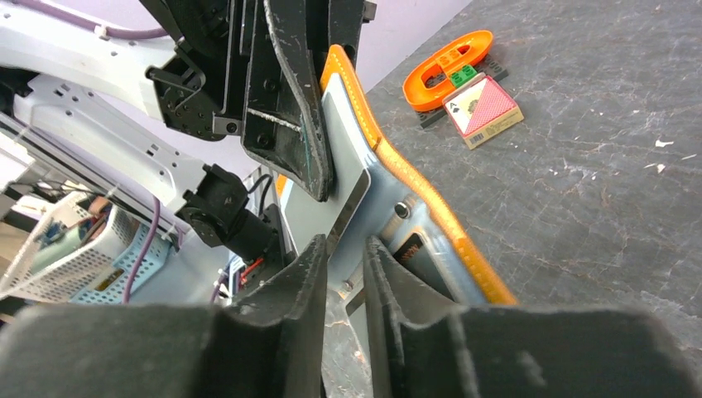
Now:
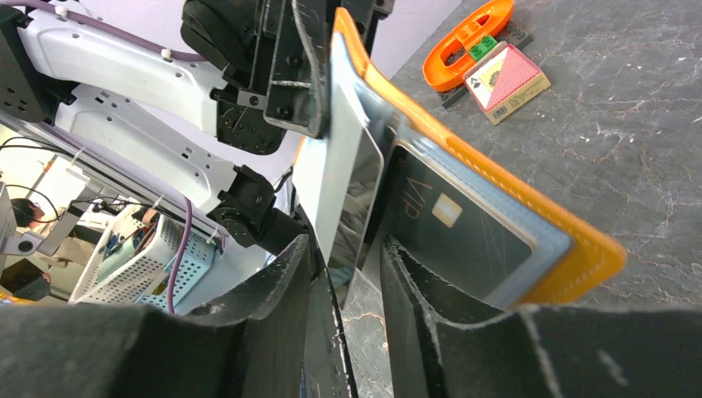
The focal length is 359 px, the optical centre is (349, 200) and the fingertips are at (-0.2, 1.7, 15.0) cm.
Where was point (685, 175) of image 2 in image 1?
[638, 213]
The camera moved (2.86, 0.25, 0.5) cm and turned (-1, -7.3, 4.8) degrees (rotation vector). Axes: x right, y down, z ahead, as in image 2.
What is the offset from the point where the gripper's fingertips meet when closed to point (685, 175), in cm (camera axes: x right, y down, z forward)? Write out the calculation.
In image 1: (638, 213)
Lens distortion: small
With the camera's turn undone = (638, 213) rotated by (1, 7.3, -4.8) degrees = (722, 179)
Disparity in x = 722 − 685 = 37 px
Pixels from centre = 722 − 349 = 373 px
Depth = (focal length × move right − pixels from centre × move ahead) ÷ disparity = (359 × 2.86 − 373 × 0.5) ÷ 37 = (1026.74 − 186.5) ÷ 37 = 840.24 ÷ 37 = 22.7 cm
Right of the camera ≈ 21.5 cm
Down from the camera ≈ -1.6 cm
From the fingertips = (right, down, depth) − fingertips = (21.5, -1.6, 22.7) − (-0.2, 1.7, 15.0) = (21.7, -3.3, 7.7) cm
Between the fingers? no
